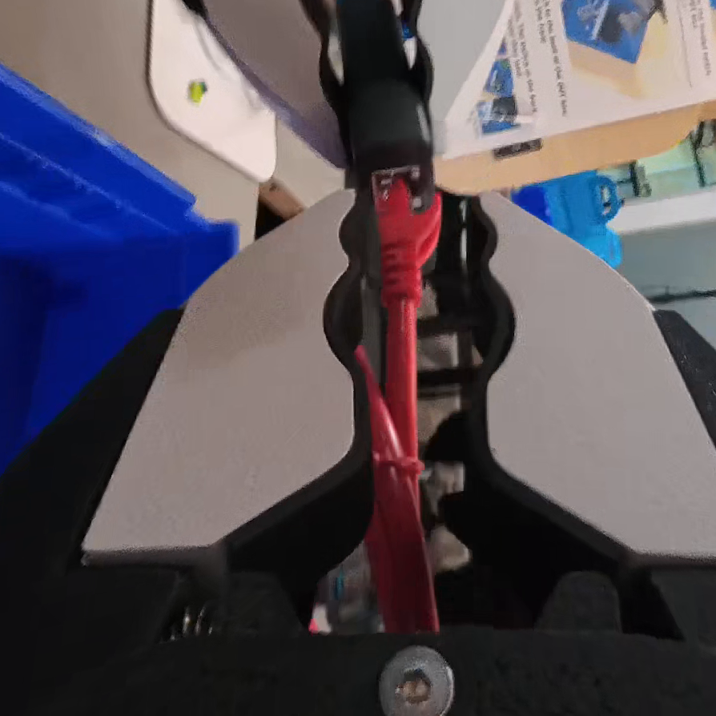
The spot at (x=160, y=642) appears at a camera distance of 61 mm.
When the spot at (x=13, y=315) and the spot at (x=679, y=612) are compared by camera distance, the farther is the spot at (x=13, y=315).
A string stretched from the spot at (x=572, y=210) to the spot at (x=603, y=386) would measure 2185 mm.
